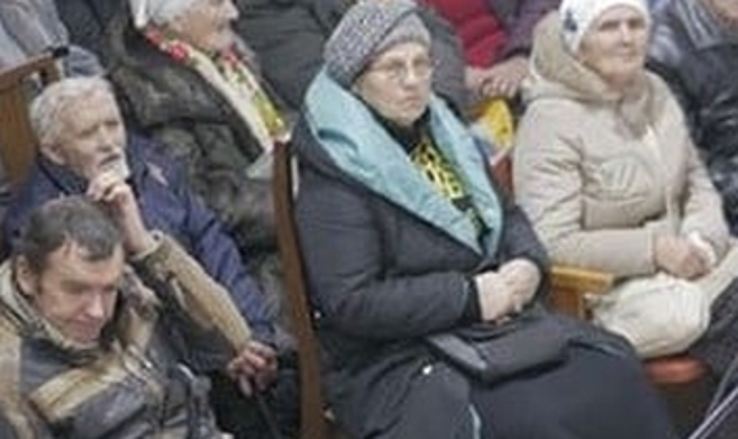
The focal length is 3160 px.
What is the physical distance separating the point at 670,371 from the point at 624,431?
263mm

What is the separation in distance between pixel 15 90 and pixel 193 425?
0.93 m

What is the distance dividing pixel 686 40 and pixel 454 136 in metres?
0.78

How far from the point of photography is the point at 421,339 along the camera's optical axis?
5.93 meters

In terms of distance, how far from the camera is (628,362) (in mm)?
5990

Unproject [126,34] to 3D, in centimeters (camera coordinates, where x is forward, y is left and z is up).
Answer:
(647, 49, 38)

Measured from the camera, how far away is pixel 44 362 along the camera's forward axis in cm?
527

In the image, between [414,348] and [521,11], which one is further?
[521,11]

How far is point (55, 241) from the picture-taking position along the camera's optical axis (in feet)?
17.2

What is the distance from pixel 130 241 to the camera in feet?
19.1

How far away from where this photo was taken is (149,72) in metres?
6.39

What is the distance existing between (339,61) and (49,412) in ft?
3.36

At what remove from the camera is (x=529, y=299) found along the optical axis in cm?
602

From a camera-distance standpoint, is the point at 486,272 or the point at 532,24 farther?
the point at 532,24

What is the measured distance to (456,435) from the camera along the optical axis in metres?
5.83

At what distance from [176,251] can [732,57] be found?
1.40 metres

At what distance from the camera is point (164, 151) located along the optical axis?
625 cm

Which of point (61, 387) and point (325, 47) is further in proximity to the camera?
point (325, 47)

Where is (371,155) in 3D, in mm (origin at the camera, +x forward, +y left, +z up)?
(5853, -4, 118)

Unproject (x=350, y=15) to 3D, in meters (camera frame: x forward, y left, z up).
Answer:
(5.90, 0.03, 0.38)

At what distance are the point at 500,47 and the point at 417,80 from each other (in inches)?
57.6
